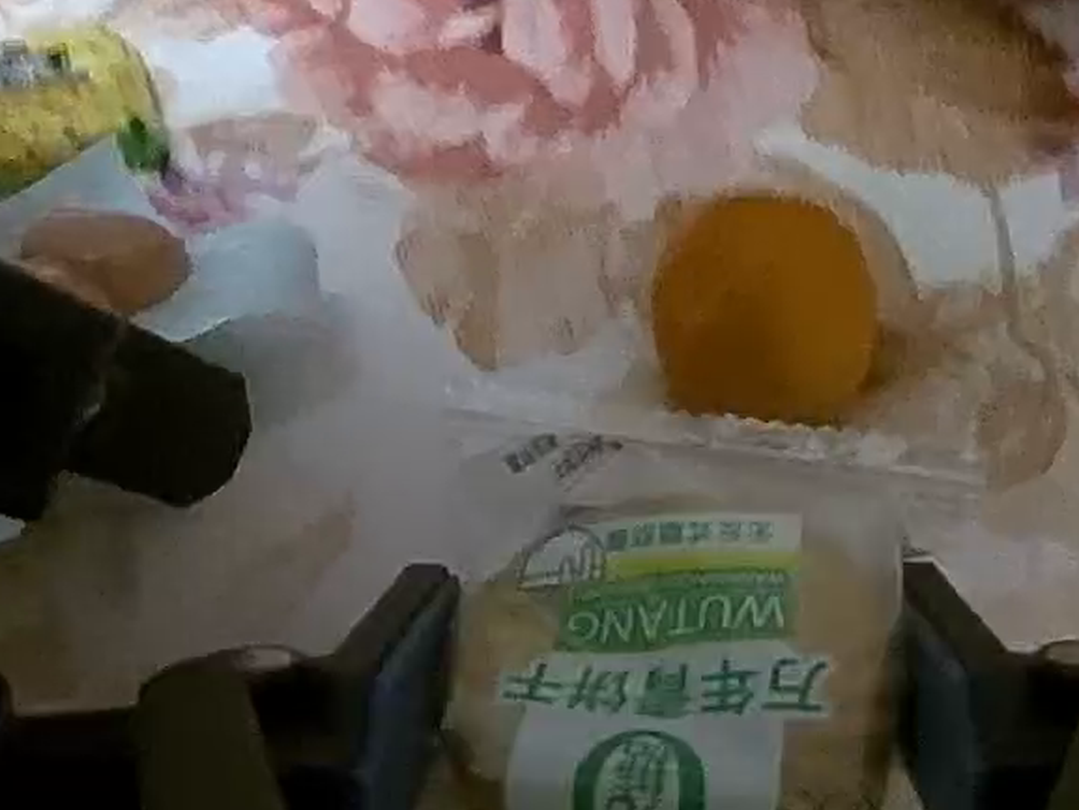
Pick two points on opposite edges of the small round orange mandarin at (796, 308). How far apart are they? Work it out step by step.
True span ≈ 3.4 cm
Endpoints: (651, 308), (876, 308)
Apparent span = 876 - 651 = 225 px
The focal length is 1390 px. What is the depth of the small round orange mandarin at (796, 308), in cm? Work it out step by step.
Depth = focal length * true span / apparent span = 1390 * 3.4 / 225 = 21.0 cm
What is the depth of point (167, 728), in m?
0.081
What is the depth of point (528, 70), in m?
0.280
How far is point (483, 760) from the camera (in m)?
0.116
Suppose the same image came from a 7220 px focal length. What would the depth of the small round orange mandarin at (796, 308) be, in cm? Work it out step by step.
Depth = focal length * true span / apparent span = 7220 * 3.4 / 225 = 109.1 cm
